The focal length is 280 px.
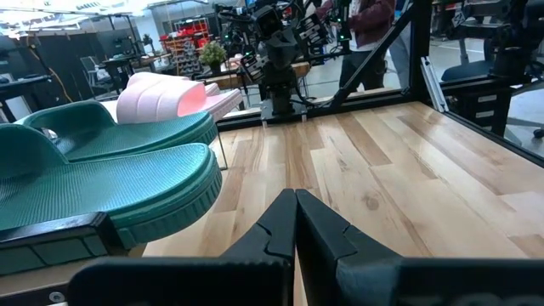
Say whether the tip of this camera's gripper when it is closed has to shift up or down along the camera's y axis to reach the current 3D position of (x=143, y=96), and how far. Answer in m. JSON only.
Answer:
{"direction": "up", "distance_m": 0.084}

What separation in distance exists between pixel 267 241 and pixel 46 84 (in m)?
4.945

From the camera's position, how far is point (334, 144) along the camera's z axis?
56.8 cm

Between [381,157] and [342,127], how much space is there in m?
0.177

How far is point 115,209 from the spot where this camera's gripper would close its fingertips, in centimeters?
9.0

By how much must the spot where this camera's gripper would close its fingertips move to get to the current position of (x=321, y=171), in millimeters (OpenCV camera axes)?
(73, 8, 373)

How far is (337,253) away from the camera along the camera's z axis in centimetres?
6.0

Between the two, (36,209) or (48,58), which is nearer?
(36,209)

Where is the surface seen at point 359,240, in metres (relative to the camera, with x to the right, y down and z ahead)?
(0.020, 0.020, 0.065)

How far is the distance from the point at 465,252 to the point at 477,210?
0.077m

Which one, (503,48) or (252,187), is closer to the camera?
(252,187)

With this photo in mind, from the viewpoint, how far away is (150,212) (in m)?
0.133

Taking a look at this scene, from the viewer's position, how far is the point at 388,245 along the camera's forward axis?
307 mm

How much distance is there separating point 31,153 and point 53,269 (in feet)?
0.336

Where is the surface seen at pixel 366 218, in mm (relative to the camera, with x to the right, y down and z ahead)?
(120, 81, 354)

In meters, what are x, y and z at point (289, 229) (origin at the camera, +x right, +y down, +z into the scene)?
(0.004, 0.019, 0.071)

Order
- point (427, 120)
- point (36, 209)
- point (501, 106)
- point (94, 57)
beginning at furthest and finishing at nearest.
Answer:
point (94, 57) > point (501, 106) > point (427, 120) > point (36, 209)

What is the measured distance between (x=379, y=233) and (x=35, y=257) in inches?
12.28

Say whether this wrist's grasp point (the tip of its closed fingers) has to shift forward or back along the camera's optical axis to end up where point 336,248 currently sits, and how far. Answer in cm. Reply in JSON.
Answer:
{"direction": "back", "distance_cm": 4.8}

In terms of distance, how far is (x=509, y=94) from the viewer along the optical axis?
0.657 m

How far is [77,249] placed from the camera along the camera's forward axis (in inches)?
5.14

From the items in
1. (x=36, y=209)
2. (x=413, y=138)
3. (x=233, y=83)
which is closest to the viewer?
(x=36, y=209)

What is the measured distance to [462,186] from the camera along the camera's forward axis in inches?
14.81

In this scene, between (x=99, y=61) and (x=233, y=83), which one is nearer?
(x=233, y=83)

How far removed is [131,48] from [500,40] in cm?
498.2

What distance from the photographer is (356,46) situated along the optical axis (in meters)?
1.728

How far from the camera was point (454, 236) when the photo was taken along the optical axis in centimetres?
30.0
